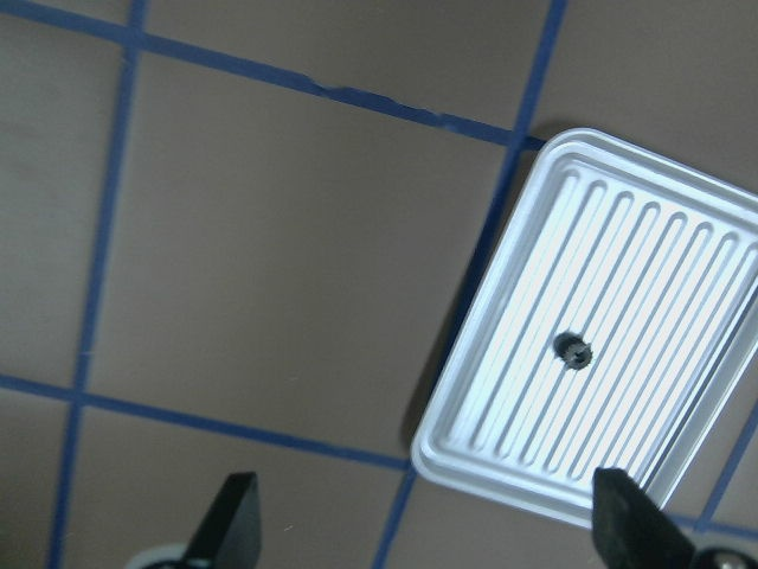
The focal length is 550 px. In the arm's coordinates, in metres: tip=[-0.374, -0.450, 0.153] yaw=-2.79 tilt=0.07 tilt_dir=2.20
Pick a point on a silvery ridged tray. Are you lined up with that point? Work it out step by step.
Silvery ridged tray: at (498, 474)
Where the gripper would land: (394, 318)
Offset right in the image ≈ 0.074 m
Offset up in the image ≈ -0.122 m
Image right, in the arm's axes = (cos(yaw), sin(yaw)) = (cos(-2.79), sin(-2.79)) = (-0.939, -0.344)
Image up, in the arm's axes = (-sin(yaw), cos(yaw)) = (0.344, -0.939)
Move = offset right * image right + offset up * image up = 0.074 * (-0.939, -0.344) + (-0.122) * (0.344, -0.939) = (-0.111, 0.089) m
Goal = tip + move = (-0.374, -0.450) + (-0.111, 0.089) = (-0.485, -0.361) m
Length of the move = sqrt((-0.111)^2 + 0.089^2) = 0.142 m
Lined up (within 0.02 m)? 0.142 >= 0.02, so no
